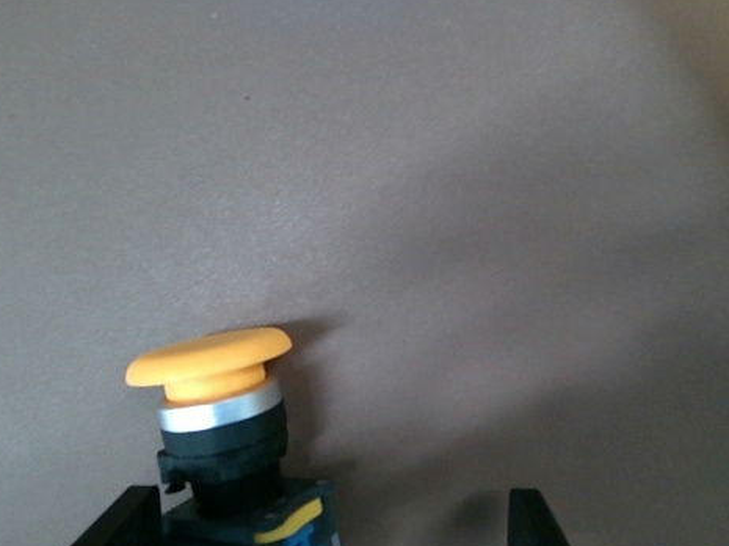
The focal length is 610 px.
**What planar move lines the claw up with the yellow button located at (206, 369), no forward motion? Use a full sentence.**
Pointing the fingers straight at the yellow button located at (206, 369) calls for a shift of 29mm to the left and 42mm up.

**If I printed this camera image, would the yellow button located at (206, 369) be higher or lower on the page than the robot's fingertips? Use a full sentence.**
In the camera image, the yellow button located at (206, 369) appears higher than the robot's fingertips.

